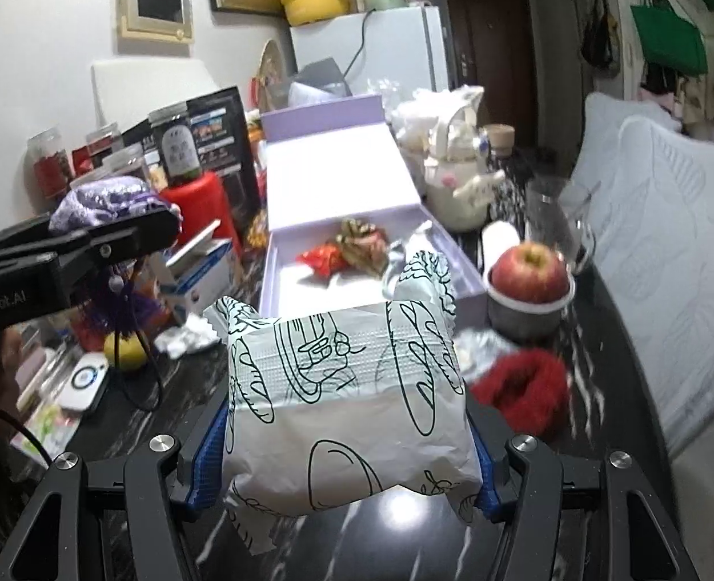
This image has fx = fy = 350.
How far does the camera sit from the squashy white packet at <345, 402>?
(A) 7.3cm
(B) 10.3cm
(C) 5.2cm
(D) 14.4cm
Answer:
(A) 7.3cm
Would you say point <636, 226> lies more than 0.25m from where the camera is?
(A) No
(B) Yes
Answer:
(B) Yes
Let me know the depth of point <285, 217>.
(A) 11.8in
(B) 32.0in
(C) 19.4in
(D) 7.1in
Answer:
(C) 19.4in
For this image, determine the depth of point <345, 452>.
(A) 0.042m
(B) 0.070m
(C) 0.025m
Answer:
(B) 0.070m
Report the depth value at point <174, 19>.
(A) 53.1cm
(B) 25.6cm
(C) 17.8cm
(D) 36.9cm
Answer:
(A) 53.1cm
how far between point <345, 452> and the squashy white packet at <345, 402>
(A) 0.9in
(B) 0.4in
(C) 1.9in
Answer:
(B) 0.4in
